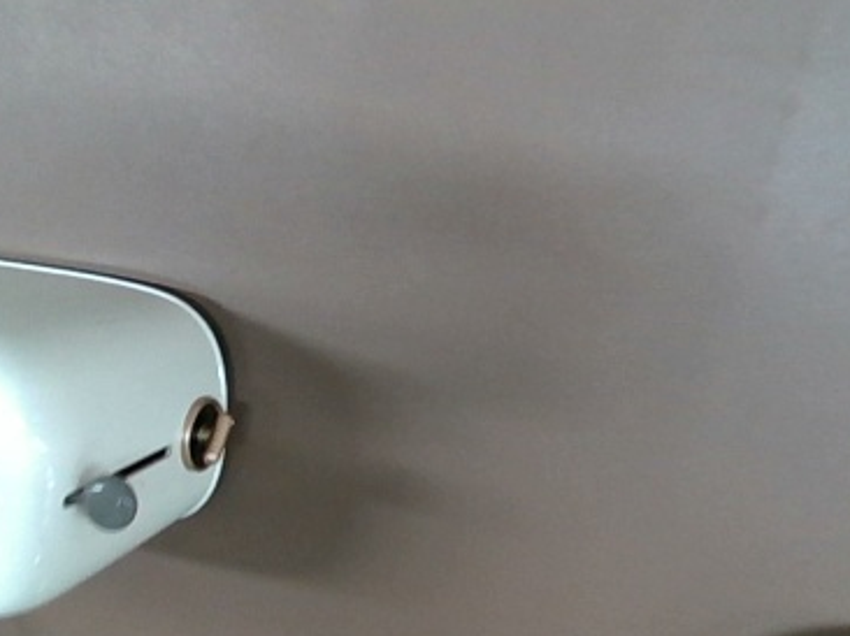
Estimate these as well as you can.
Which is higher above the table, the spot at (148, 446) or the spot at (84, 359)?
It's the spot at (84, 359).
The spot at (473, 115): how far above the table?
It's 0.0 cm up.
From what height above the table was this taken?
The camera is at 44.6 cm.
